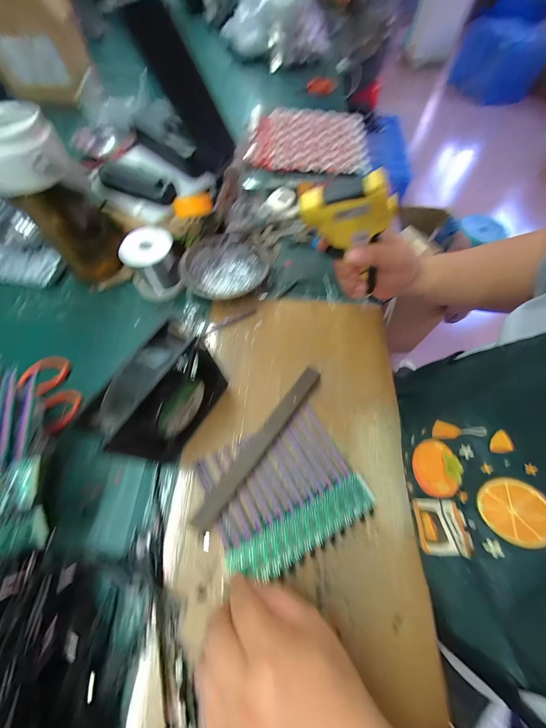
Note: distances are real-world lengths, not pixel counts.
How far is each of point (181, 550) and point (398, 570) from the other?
8.47 inches

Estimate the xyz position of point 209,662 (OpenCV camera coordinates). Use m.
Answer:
(-0.044, 0.205, 0.179)

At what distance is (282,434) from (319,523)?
0.097 metres

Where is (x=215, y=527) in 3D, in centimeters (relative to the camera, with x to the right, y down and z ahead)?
(-5.9, 16.7, 26.5)

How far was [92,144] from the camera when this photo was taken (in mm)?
558

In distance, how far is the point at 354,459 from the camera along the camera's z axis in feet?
0.974

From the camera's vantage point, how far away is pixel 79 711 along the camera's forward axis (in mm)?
198

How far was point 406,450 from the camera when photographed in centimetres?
29.2

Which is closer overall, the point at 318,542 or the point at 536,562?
the point at 536,562

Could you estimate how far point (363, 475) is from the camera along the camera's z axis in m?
0.288

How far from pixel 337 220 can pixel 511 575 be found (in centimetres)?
33.0

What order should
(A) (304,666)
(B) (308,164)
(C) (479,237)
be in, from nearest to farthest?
(A) (304,666) → (B) (308,164) → (C) (479,237)

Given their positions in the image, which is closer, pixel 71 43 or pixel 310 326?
pixel 310 326

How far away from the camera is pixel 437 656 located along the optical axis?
0.741 feet

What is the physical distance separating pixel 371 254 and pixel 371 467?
0.237 meters

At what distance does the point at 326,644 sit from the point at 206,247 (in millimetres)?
467

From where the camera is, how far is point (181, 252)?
400 millimetres

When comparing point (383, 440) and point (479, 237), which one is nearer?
point (383, 440)

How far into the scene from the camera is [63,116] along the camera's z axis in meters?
0.685

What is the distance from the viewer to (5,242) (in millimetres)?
407

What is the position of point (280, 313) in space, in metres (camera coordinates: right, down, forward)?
(0.011, -0.076, 0.392)

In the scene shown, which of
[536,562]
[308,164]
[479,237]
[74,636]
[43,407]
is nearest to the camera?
[536,562]

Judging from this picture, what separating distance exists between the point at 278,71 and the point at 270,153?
583 millimetres
